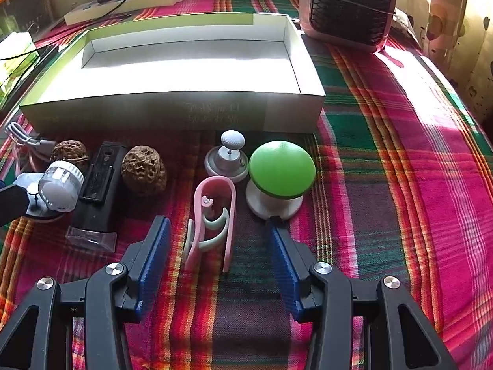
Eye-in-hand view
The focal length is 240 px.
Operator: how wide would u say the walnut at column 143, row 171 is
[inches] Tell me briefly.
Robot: About 1.0 inches.
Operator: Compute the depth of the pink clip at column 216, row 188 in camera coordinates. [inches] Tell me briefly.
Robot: About 4.9 inches from the camera.
